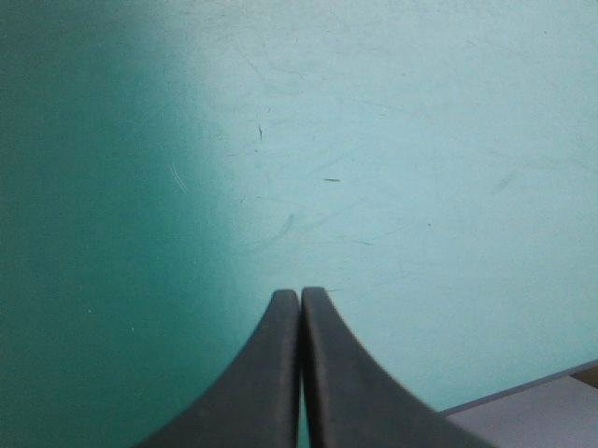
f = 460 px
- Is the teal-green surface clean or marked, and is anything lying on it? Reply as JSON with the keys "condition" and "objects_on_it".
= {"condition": "marked with scuffs and small dark streaks", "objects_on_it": "none"}
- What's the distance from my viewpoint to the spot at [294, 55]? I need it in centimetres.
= 29.0
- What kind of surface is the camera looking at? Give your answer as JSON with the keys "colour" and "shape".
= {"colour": "teal-green", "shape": "flat"}
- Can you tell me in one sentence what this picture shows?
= It shows a close view of a scuffed, teal-green flat surface with a few dark marks on it, and a dark, pointed gripper at the bottom edge.
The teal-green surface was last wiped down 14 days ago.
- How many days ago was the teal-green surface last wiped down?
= It was last wiped down 14 days ago.
